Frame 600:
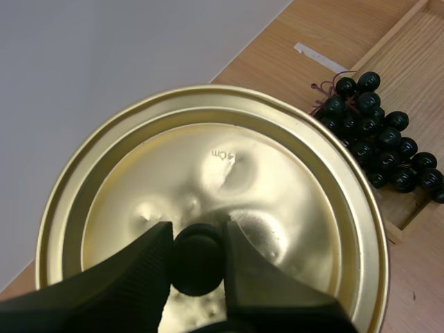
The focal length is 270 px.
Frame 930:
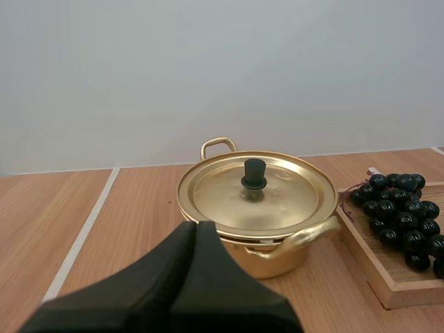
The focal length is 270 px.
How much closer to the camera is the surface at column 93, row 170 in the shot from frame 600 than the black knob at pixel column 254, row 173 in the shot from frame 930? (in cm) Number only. 13.9
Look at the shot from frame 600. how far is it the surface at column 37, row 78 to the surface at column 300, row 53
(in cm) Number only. 31.2
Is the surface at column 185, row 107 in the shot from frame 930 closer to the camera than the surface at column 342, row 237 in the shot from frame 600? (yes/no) no
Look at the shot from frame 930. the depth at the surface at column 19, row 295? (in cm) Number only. 26.8
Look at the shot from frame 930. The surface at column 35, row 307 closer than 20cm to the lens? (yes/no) no
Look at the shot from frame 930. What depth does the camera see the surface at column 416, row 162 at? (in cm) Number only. 48.2
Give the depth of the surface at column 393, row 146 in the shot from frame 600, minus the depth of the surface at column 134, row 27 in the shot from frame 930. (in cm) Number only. -13.5
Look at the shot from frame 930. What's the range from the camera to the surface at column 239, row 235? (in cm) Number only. 22.7
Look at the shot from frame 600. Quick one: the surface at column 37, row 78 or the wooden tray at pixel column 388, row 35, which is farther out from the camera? wooden tray at pixel column 388, row 35
